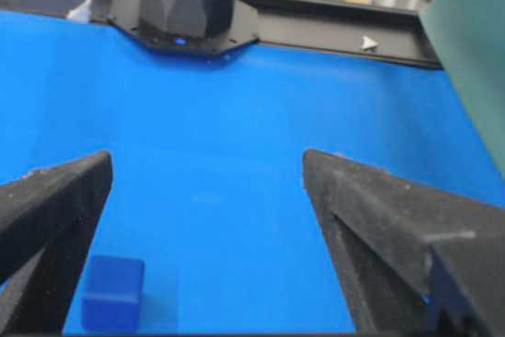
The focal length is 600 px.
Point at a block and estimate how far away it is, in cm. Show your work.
Location: (113, 293)
Edges: (85, 293), (141, 298)
Span in the image = sqrt((141 - 85)**2 + (298 - 293)**2) = 56 px
Actual span ~ 3.7 cm
Distance from the camera = focal length * actual span / span in the image = 600 * 3.7 / 56 = 39.6 cm
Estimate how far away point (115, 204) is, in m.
0.533
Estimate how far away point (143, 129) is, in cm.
62.5
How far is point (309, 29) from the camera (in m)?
0.868
